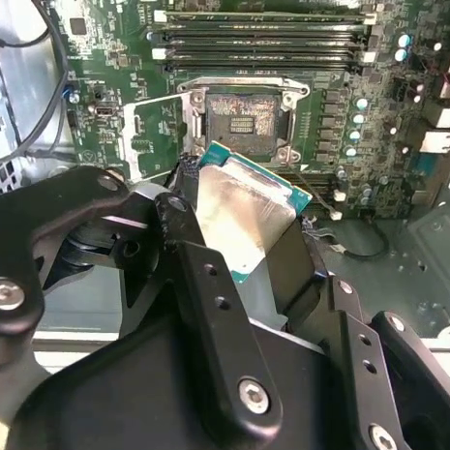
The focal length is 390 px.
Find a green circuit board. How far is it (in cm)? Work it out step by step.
Pixel: (172, 76)
Edges: (69, 108), (422, 108)
Size in the image = 422 - 69 = 353 px
Real size ≈ 28.2 cm
Depth = focal length * real size / size in the image = 390 * 28.2 / 353 = 31.2 cm
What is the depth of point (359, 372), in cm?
8.0
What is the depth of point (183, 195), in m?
0.126
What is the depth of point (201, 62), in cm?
28.5
